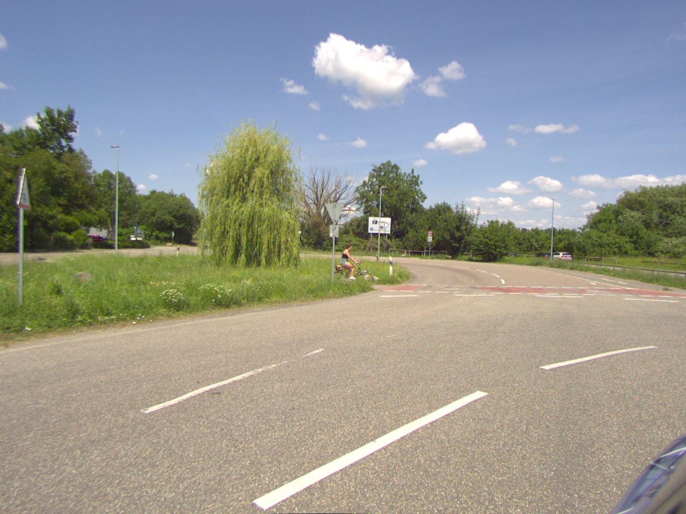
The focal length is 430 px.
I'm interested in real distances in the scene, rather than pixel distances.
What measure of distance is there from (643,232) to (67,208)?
8589 cm

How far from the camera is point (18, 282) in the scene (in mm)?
9425

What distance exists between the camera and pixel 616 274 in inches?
1079

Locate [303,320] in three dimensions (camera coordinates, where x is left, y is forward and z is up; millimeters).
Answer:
(857, 9036, -1296)

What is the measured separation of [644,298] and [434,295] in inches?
276

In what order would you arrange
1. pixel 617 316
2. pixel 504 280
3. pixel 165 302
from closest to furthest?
pixel 165 302, pixel 617 316, pixel 504 280

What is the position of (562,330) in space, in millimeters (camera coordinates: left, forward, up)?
(-4312, 8647, -1395)

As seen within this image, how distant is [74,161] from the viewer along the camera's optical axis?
45237mm

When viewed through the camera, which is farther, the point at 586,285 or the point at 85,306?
the point at 586,285

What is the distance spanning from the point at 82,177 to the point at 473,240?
142 ft

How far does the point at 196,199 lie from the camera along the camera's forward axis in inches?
1127

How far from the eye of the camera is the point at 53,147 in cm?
4712

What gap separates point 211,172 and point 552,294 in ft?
70.9

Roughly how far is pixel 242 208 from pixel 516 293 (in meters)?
16.5

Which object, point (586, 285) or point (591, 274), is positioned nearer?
point (586, 285)

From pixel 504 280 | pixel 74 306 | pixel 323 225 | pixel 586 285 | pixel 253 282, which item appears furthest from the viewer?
pixel 323 225

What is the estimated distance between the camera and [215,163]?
2672 centimetres

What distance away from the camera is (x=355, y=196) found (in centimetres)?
7028

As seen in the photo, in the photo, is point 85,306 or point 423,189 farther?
point 423,189

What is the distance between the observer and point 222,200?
2663cm

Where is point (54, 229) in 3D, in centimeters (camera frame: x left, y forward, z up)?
(2789, 3967, 257)

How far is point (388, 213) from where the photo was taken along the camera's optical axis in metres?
71.2

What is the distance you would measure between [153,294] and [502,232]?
39978mm
